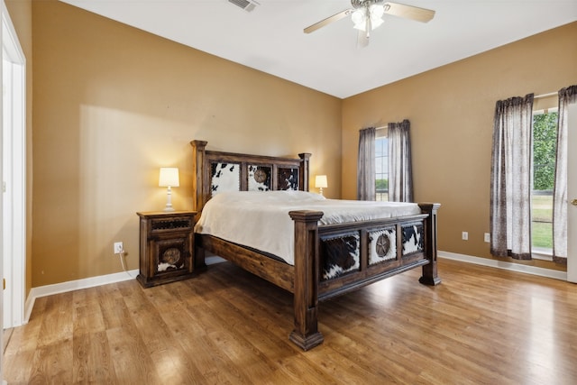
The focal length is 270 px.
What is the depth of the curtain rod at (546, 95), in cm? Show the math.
Edges: (533, 97), (558, 93)
True size ≈ 28.9 cm
Apparent size = √((558 − 533)² + (97 − 93)²) = 25 px
Depth = focal length × true size / apparent size = 270 × 28.9 / 25 = 312.1 cm
